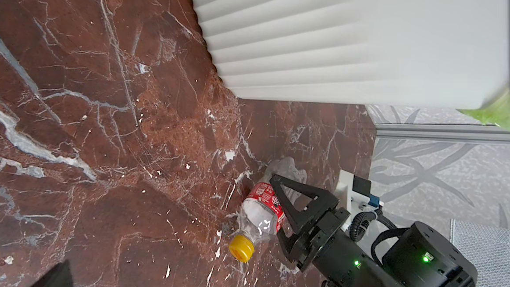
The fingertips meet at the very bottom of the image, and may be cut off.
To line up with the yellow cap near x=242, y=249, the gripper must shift right.
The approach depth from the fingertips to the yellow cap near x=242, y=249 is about 20cm.
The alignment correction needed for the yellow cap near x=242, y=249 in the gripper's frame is 4cm right and 22cm down.
